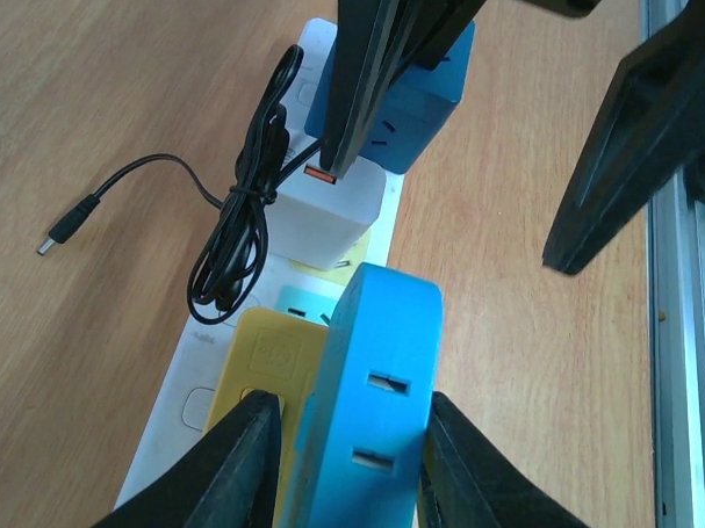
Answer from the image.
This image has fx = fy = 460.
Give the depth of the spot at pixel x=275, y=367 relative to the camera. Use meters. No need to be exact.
0.13
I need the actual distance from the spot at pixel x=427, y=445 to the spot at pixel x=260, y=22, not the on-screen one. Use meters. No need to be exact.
0.29
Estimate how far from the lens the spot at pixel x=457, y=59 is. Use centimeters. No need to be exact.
20
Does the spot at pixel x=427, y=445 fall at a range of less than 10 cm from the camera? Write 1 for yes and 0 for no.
1
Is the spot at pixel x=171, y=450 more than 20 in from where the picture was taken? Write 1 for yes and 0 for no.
0
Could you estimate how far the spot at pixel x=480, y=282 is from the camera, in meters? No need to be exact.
0.27
